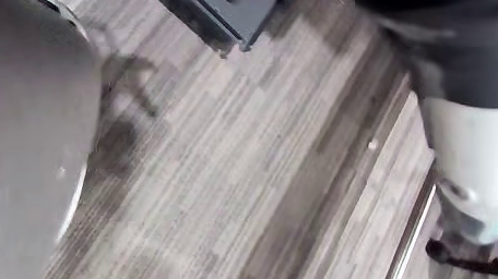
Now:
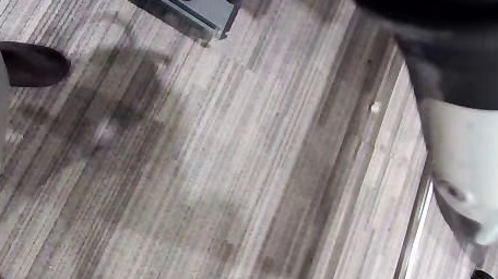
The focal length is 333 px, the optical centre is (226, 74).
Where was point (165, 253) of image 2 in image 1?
[152, 253]
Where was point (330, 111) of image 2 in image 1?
[329, 141]
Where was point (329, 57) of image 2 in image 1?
[336, 88]
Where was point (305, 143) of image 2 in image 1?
[301, 167]
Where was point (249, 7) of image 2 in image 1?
[270, 29]
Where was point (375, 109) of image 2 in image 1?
[372, 146]
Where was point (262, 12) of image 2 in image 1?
[281, 35]
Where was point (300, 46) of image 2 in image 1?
[311, 73]
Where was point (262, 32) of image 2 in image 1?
[277, 53]
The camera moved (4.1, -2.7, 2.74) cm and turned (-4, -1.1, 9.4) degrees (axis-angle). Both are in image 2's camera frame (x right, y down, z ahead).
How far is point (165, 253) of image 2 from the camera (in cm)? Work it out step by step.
In image 1: (152, 253)
Lens distortion: small
Corrected for the turn = (152, 253) rotated by (4, 1.1, -9.4) degrees = (188, 232)
Disparity in x = 188 − 165 = 23 px
Pixels from centre = 188 − 226 = -38 px
Depth = (focal length × move right − pixels from centre × move ahead) ÷ disparity = (333 × 4.1 − (-38) × 2.74) ÷ 23 = (1365.3 − (-104.12)) ÷ 23 = 1469.42 ÷ 23 = 63.9 cm
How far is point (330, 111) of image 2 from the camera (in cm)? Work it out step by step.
In image 1: (329, 141)
Lens distortion: small
Corrected for the turn = (329, 141) rotated by (4, 1.1, -9.4) degrees = (343, 99)
Disparity in x = 343 − 330 = 13 px
Pixels from centre = 343 − 226 = 117 px
Depth = (focal length × move right − pixels from centre × move ahead) ÷ disparity = (333 × 4.1 − 117 × 2.74) ÷ 13 = (1365.3 − 320.58) ÷ 13 = 1044.72 ÷ 13 = 80.4 cm
